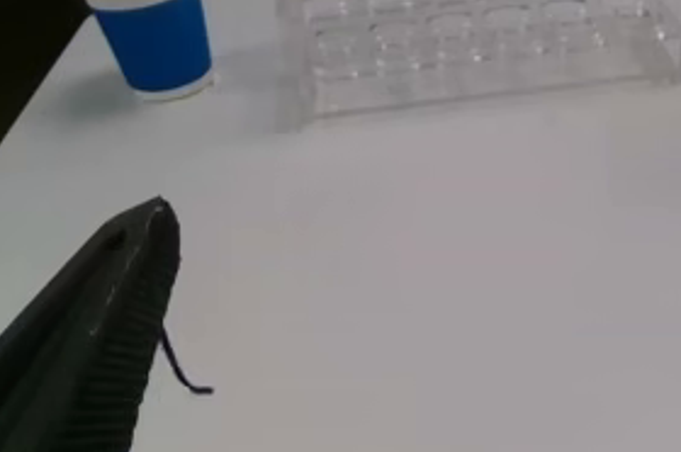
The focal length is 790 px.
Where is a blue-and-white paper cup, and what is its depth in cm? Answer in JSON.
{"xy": [142, 1], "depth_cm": 47.9}
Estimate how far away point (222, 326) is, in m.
0.356
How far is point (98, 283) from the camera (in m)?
0.098
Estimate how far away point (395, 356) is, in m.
0.331
